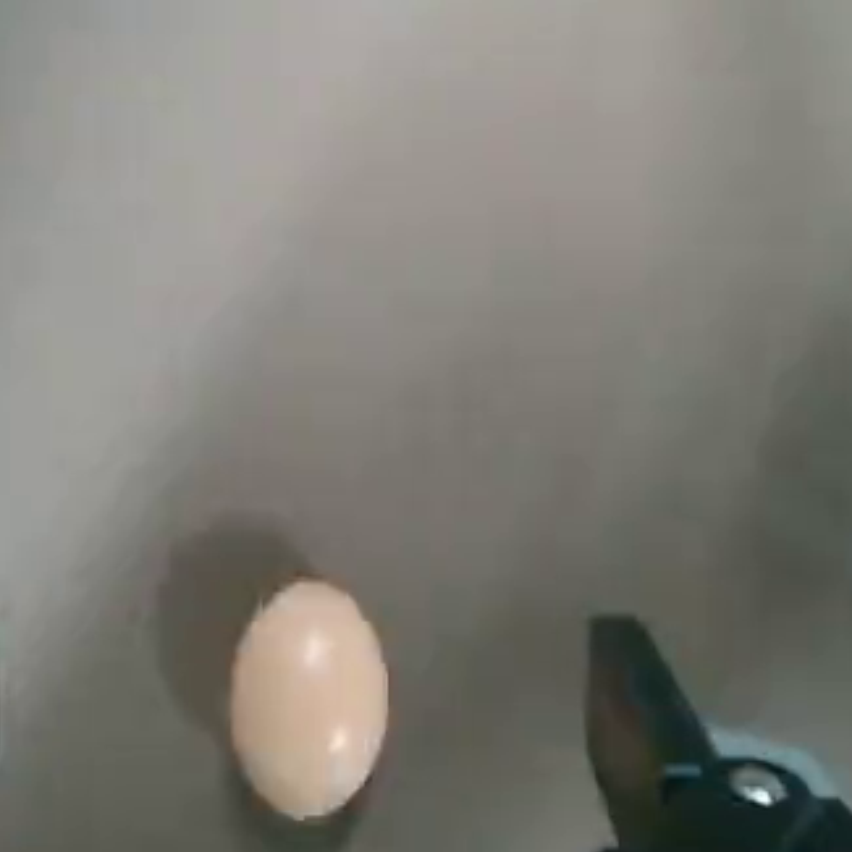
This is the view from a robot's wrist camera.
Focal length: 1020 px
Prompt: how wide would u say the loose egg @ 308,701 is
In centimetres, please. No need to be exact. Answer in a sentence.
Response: Edge to edge, the loose egg @ 308,701 spans 4 cm.

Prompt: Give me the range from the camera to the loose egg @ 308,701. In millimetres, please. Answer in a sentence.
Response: Seen from the camera, the loose egg @ 308,701 lies at a depth of 249 mm.

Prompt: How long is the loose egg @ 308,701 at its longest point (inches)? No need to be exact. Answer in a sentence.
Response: A ruler laid along the loose egg @ 308,701 would read about 2 in.

